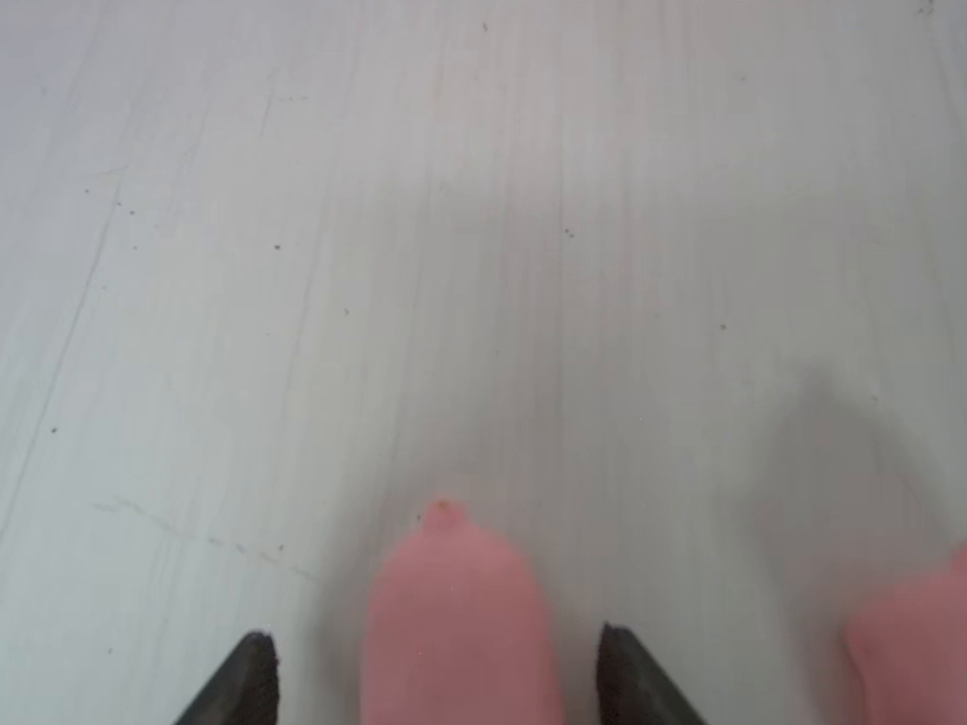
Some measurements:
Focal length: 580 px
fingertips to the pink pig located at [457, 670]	17 millimetres
